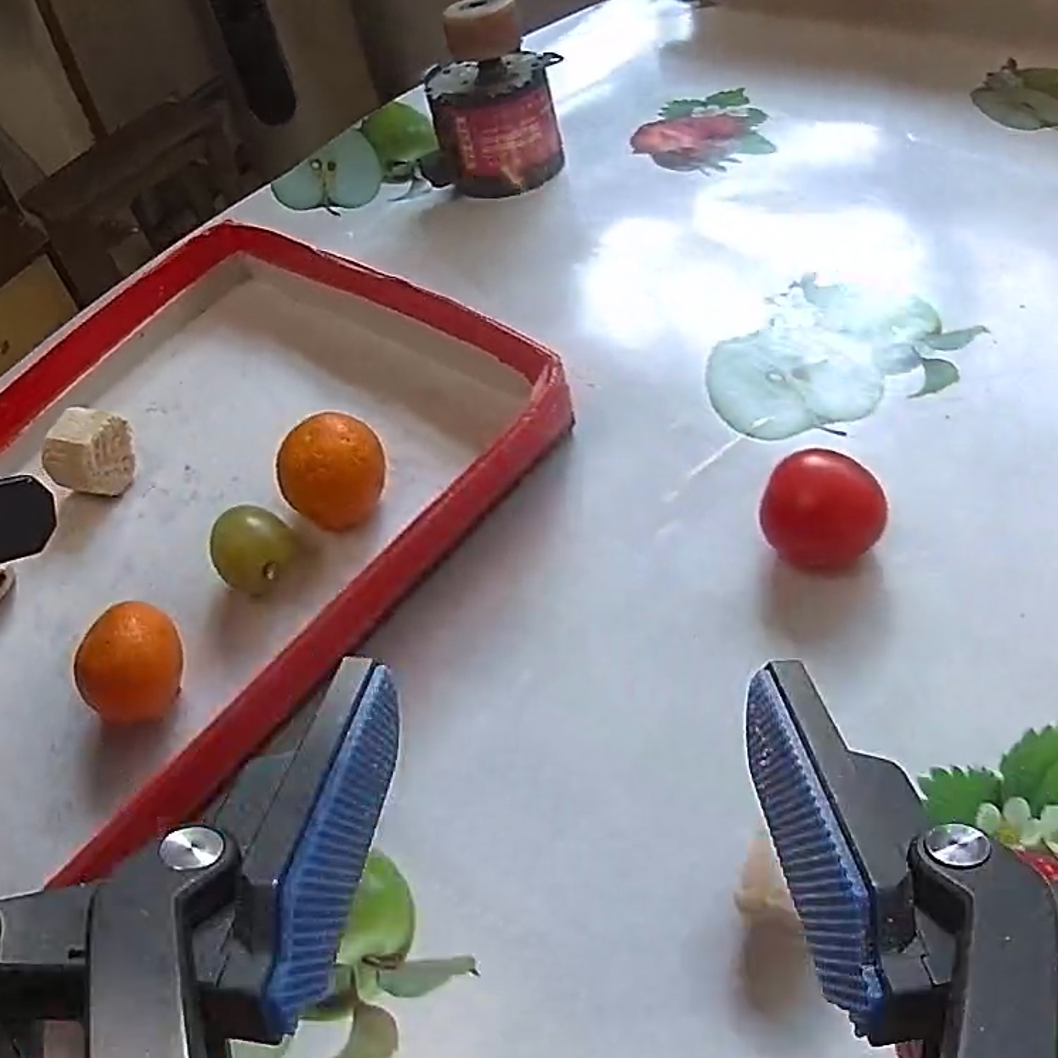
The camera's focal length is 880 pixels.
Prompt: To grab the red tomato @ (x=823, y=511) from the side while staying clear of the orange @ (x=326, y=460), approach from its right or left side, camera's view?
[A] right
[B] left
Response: [A]

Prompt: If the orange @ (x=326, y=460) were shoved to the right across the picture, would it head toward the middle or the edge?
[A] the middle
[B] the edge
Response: [A]

